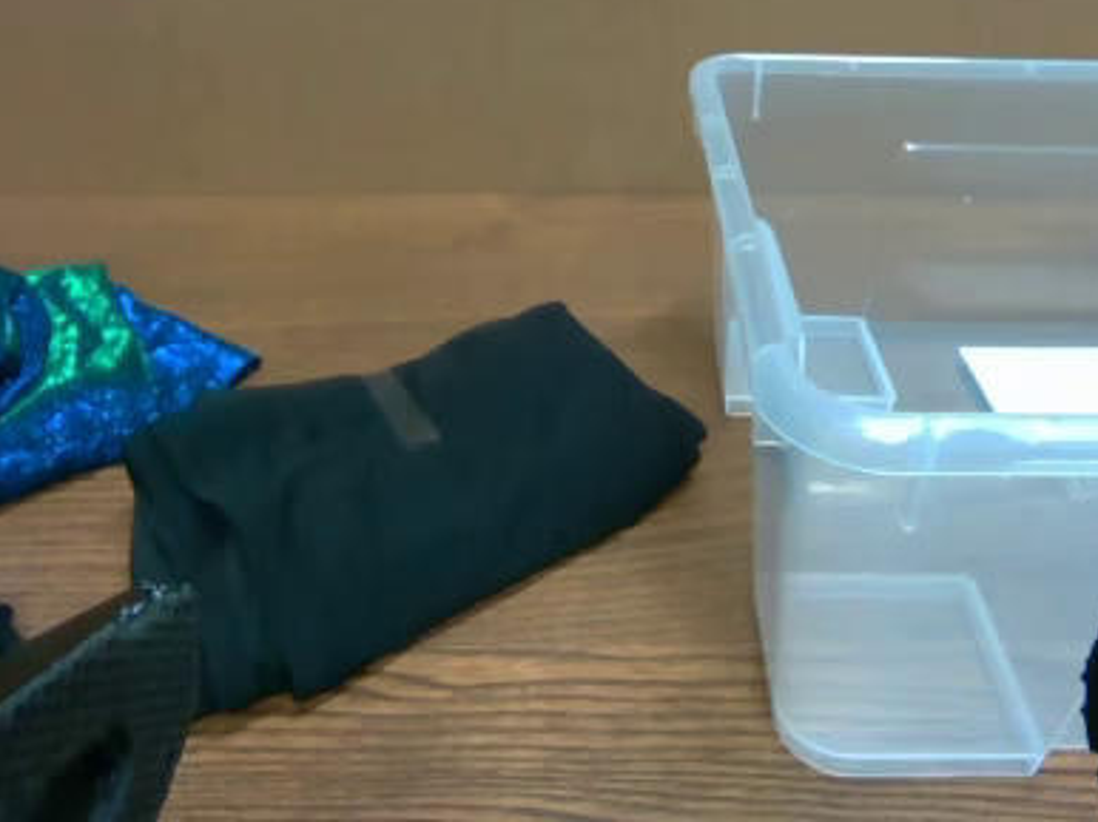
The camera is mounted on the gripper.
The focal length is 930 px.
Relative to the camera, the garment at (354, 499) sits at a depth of 311 mm.
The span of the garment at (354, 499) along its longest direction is 178 mm.
